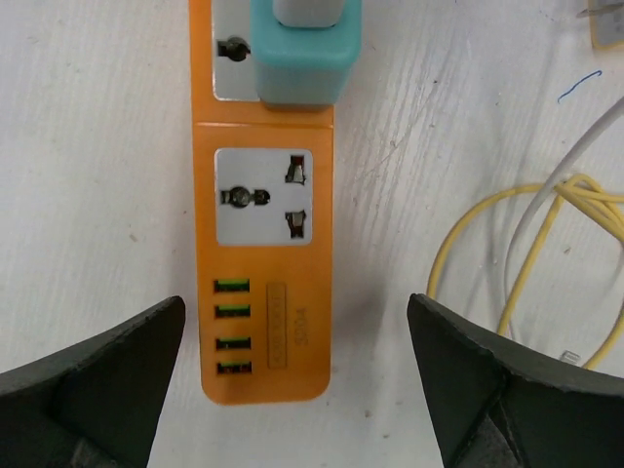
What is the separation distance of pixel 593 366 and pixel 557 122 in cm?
12.2

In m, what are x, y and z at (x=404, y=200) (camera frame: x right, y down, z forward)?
(0.038, -0.016, 0.169)

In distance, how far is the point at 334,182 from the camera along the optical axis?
0.540 feet

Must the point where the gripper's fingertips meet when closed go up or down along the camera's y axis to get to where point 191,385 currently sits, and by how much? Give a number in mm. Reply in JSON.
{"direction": "down", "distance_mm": 43}

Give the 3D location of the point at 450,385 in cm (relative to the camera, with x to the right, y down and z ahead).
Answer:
(3.6, 4.1, 10.3)

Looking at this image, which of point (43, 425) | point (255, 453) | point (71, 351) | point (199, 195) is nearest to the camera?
point (43, 425)

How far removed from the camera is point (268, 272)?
0.136 metres

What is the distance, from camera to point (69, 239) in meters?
0.156

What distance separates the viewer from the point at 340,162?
16.4 cm

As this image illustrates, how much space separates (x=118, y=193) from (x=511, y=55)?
0.178 m

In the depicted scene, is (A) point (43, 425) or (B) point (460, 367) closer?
(A) point (43, 425)

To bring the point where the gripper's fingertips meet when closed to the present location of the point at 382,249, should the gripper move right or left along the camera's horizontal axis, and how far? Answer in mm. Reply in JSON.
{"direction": "right", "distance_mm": 37}

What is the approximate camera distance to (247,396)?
0.141m

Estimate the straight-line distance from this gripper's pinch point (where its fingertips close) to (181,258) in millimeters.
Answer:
54

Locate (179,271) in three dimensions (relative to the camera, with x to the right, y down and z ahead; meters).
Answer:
(-0.060, 0.015, 0.163)

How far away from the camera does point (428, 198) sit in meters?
0.170

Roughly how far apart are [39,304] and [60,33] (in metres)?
0.110

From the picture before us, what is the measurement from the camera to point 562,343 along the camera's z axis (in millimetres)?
187

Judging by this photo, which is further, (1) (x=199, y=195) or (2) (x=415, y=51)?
(2) (x=415, y=51)

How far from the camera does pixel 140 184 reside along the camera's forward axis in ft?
0.513

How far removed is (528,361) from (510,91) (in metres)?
0.132

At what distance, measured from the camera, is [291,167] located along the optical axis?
13.2 cm

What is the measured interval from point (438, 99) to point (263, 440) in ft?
0.570

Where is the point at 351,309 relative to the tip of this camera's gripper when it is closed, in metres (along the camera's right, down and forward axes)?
(0.023, 0.008, 0.025)

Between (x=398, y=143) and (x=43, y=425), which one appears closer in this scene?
(x=43, y=425)

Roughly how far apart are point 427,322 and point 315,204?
5.5 centimetres

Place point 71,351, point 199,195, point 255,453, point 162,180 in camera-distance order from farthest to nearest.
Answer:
point 255,453
point 162,180
point 199,195
point 71,351
